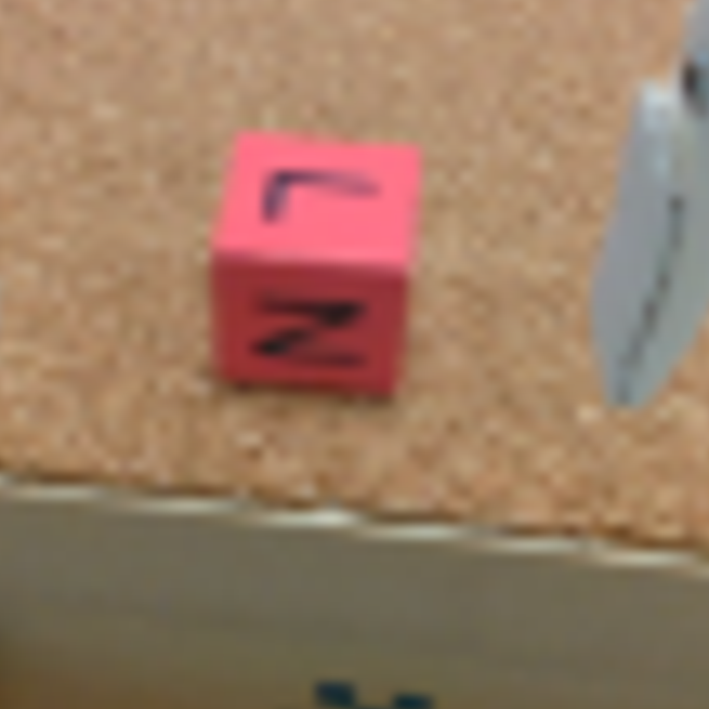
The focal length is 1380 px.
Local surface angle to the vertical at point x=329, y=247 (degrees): 86
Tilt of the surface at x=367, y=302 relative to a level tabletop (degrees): 89
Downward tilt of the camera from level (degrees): 46
